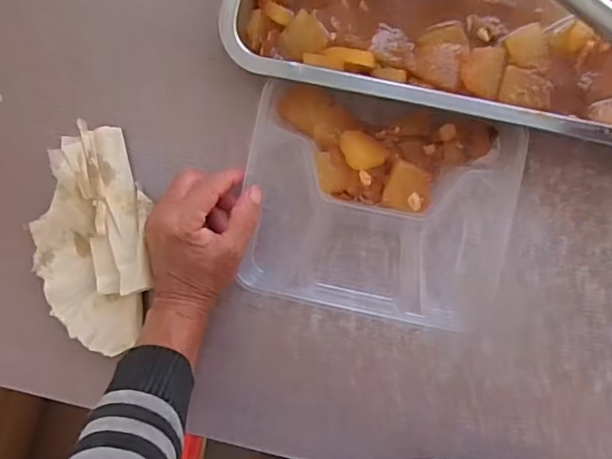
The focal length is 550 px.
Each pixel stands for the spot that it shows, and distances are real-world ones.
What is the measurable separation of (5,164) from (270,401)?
0.314 m

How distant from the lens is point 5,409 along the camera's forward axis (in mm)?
839

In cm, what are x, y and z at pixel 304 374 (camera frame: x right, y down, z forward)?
(-0.2, 12.3, 46.0)

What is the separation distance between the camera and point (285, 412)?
0.460 metres

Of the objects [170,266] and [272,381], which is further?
[272,381]

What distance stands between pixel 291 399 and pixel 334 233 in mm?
144

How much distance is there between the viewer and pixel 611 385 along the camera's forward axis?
0.442 m

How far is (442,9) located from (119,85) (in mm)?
284

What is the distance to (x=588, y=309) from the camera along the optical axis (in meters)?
0.444

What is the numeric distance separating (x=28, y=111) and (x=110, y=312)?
0.193m

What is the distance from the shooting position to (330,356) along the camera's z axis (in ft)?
1.504

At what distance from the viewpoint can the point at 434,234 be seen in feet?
1.486

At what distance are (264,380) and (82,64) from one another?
31.6 centimetres

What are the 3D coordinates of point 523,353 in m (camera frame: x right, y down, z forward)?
(0.179, 0.102, 0.449)

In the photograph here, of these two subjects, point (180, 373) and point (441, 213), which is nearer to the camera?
point (180, 373)

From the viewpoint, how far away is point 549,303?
446 millimetres

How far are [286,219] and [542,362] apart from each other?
0.241 m

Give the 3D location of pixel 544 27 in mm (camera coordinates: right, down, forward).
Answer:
(194, -164, 444)

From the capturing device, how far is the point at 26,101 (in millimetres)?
483

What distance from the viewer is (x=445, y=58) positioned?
43.9 cm

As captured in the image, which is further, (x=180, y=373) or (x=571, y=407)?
(x=571, y=407)
